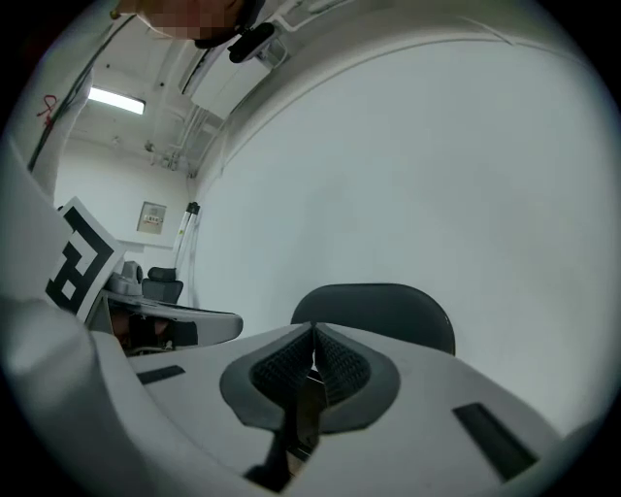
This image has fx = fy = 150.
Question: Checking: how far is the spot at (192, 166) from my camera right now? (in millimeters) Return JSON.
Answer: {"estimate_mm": 2082}

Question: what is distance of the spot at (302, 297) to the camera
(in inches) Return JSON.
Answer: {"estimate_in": 19.2}

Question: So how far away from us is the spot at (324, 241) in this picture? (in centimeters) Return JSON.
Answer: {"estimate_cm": 46.6}

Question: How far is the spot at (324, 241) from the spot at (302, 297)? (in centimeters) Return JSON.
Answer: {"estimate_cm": 20.6}

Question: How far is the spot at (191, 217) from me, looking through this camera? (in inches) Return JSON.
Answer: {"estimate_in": 60.2}

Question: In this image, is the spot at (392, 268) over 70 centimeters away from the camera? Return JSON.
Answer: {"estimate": false}

